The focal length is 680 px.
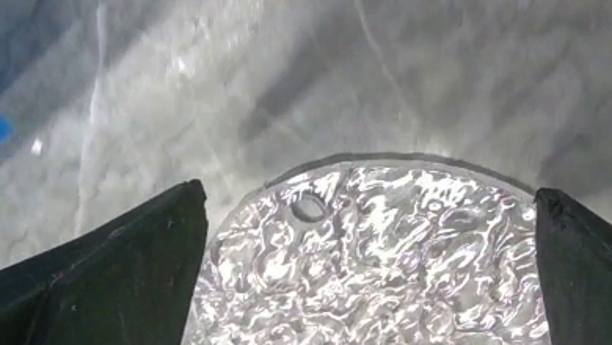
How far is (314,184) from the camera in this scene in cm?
16.3

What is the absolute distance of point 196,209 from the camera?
6.00 inches

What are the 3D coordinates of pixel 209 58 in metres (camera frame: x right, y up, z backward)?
(-0.021, 0.026, -0.156)

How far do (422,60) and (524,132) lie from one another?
2.7 cm

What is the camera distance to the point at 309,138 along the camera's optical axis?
6.26 inches

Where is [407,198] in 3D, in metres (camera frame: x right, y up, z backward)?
(0.024, -0.006, -0.158)

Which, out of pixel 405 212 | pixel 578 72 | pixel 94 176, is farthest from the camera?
pixel 94 176

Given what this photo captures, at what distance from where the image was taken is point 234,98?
0.159m

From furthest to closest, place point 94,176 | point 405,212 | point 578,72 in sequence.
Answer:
point 94,176 > point 405,212 > point 578,72

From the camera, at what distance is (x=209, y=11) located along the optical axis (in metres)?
0.149

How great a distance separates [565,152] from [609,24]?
3.0cm

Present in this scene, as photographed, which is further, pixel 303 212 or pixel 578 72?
pixel 303 212

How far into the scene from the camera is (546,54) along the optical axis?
13.3 centimetres

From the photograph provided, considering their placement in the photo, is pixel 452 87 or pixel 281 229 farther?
pixel 281 229

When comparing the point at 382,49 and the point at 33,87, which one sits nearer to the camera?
the point at 382,49

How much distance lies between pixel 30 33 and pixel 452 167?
0.103m

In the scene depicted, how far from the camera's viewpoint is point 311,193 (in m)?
0.164

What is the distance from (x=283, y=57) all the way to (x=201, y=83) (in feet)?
0.071

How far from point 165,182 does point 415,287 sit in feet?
0.222

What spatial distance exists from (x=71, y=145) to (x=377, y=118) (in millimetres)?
80

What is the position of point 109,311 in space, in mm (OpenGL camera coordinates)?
(-29, -20, -107)

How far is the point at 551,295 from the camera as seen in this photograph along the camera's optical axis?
0.129 m

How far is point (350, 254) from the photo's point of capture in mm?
170
